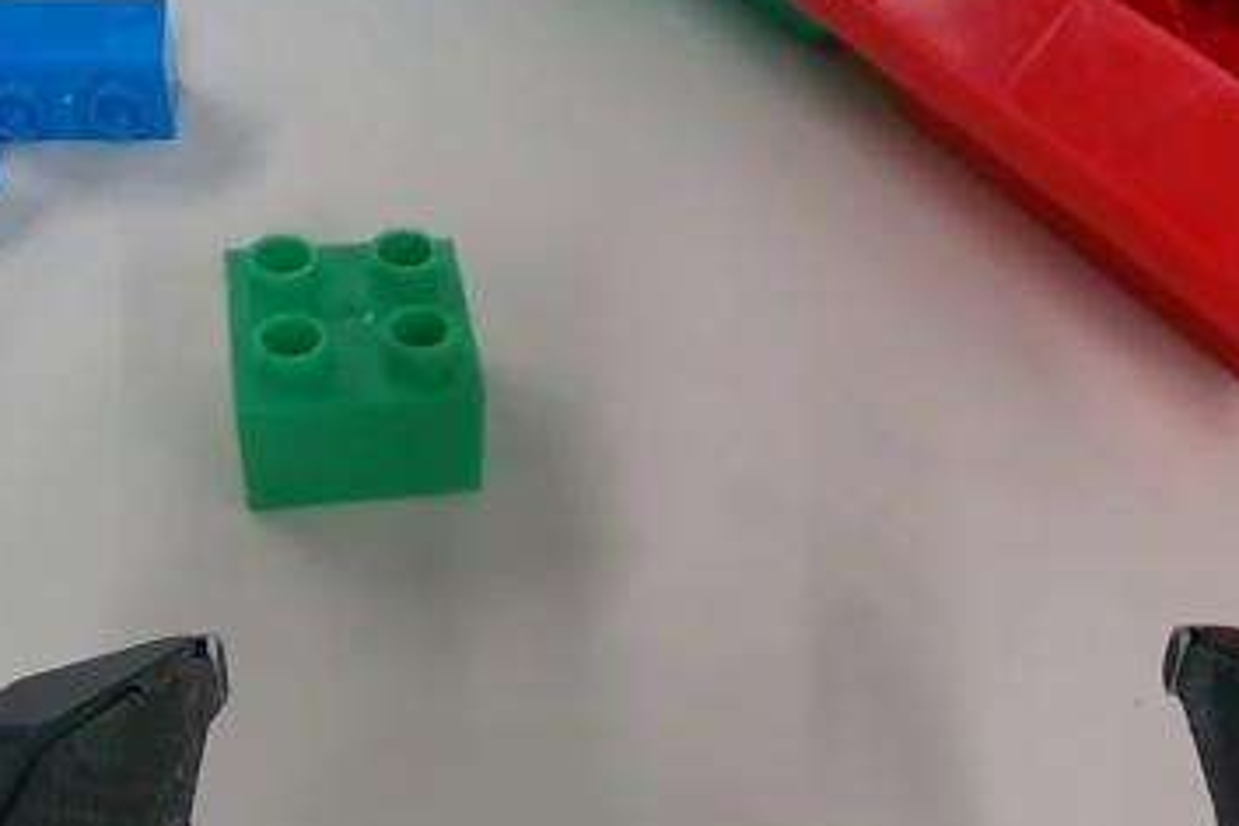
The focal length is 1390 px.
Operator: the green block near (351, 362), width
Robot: The green block near (351, 362): about 3.1cm.
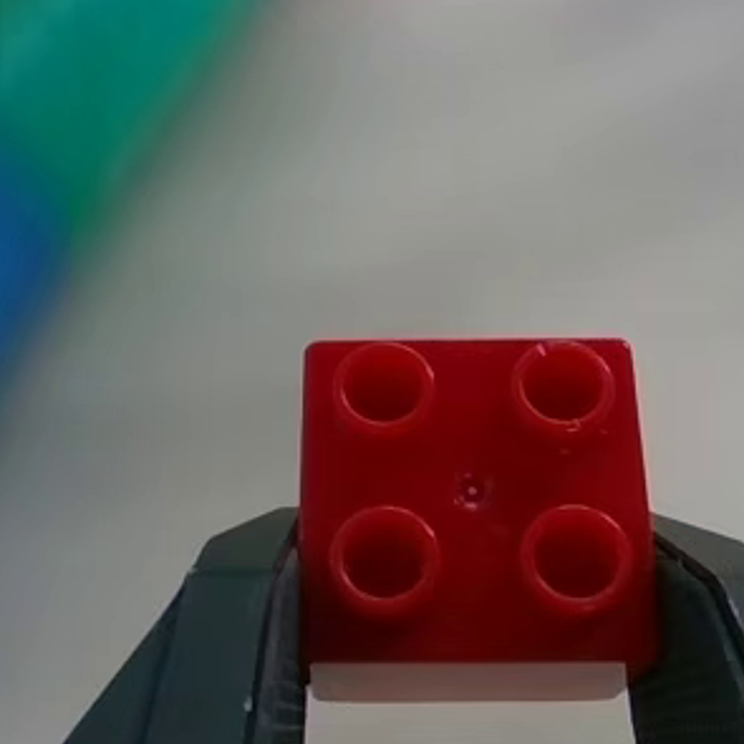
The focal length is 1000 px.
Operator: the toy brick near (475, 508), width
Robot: The toy brick near (475, 508): about 3.2cm.
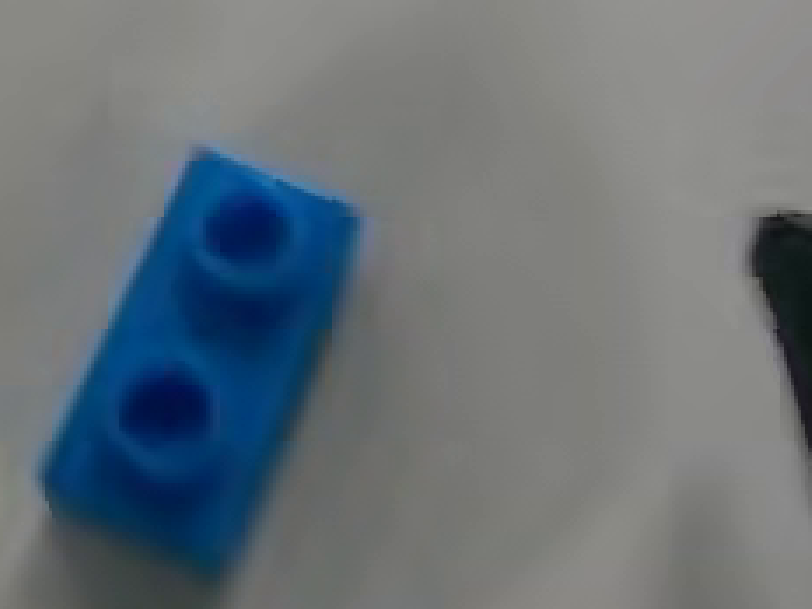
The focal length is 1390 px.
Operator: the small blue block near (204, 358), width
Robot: The small blue block near (204, 358): about 1.7cm.
